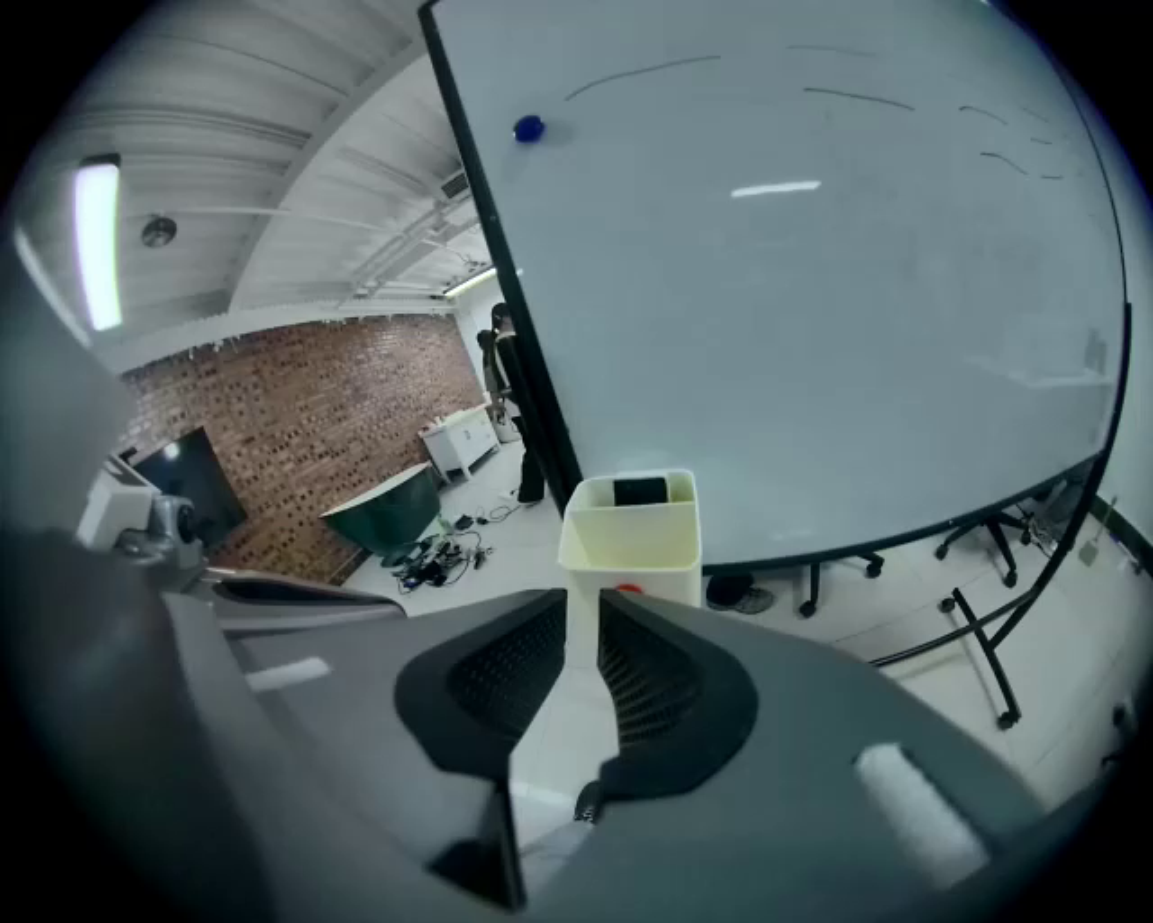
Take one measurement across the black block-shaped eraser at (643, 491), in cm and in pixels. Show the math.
Actual size ~ 5.4 cm
Opposite edges: (613, 493), (667, 490)
Size in pixels = sqrt((667 - 613)**2 + (493 - 490)**2) = 54 px
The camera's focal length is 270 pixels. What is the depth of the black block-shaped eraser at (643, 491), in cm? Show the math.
Depth = focal length * actual size / size in pixels = 270 * 5.4 / 54 = 27.0 cm
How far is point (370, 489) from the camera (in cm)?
245.4
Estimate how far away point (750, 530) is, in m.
0.259
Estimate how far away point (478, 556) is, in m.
1.776
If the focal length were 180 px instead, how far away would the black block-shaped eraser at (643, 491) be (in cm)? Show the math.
Depth = focal length * actual size / size in pixels = 180 * 5.4 / 54 = 18.0 cm
